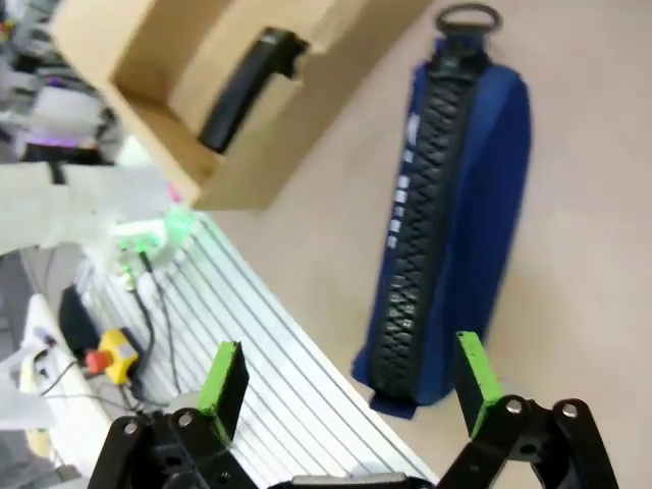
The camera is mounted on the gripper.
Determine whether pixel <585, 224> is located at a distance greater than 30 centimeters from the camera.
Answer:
no
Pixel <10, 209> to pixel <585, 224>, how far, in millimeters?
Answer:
about 539 millimeters
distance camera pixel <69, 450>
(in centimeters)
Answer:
about 64.2 centimeters
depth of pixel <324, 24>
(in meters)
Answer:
about 0.192 meters
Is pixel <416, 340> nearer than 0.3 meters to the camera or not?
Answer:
yes
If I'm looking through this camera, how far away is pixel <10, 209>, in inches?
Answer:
about 12.3 inches
